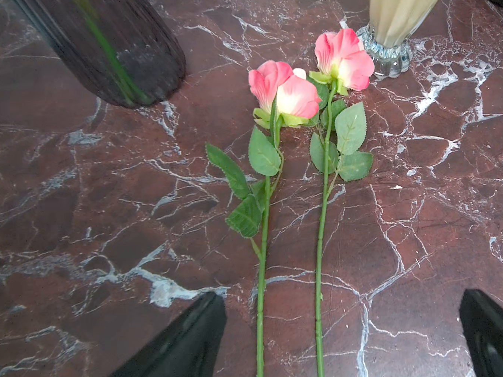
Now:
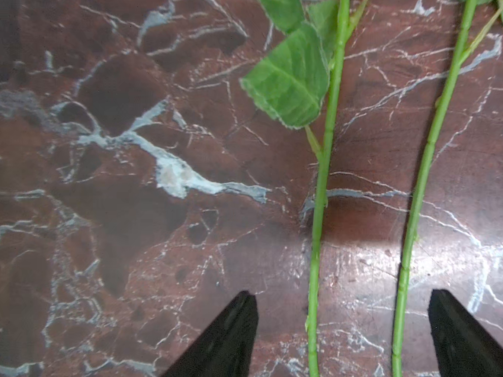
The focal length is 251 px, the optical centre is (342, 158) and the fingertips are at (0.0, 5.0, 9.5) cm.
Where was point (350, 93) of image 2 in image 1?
[275, 221]
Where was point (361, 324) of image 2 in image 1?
[294, 371]
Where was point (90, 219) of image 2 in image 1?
[89, 341]
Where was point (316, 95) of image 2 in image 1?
[256, 222]
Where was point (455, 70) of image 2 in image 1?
[325, 201]
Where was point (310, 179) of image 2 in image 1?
[255, 275]
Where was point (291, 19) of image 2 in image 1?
[244, 192]
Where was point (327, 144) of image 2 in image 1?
[264, 248]
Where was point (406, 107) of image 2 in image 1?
[305, 224]
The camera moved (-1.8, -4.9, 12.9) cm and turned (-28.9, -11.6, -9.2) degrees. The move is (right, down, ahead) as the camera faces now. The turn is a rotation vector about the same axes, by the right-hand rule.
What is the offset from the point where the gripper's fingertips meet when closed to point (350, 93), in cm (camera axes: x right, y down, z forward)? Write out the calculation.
Same point in image 1: (275, 221)
Lens distortion: small
Without the rotation = (275, 221) rotated by (28.9, 11.6, 9.2) degrees = (329, 84)
Parallax in x = 329 - 350 = -21 px
Pixels from centre = 329 - 342 = -13 px
Depth = (focal length · move right - pixels from centre · move ahead) / parallax = (251 · (-1.8) - (-13) · 12.9) / (-21) = (-451.8 - (-167.7)) / (-21) = -284.1 / (-21) = 13.5 cm
Right of the camera ≈ 0.4 cm
Down from the camera ≈ -3.3 cm
From the fingertips = (right, down, depth) - fingertips = (0.4, -3.3, 13.5) - (0.0, 5.0, 9.5) = (0.4, -8.3, 4.0) cm
Is that point where the fingertips would close? no
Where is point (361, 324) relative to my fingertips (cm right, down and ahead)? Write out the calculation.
Same point in image 1: (294, 371)
Lens distortion: small
Without the rotation = (294, 371) rotated by (28.9, 11.6, 9.2) degrees = (334, 203)
Parallax in y = 203 - 324 = -121 px
Pixels from centre = 203 - 158 = 45 px
Depth = (focal length · move down - pixels from centre · move ahead) / parallax = (251 · (-4.9) - 45 · 12.9) / (-121) = (-1229.9 - 580.5) / (-121) = -1810.4 / (-121) = 15.0 cm
Right of the camera ≈ 1.1 cm
Down from the camera ≈ 9.3 cm
From the fingertips = (right, down, depth) - fingertips = (1.1, 9.3, 15.0) - (0.0, 5.0, 9.5) = (1.1, 4.3, 5.5) cm
Is that point where the fingertips would close? no
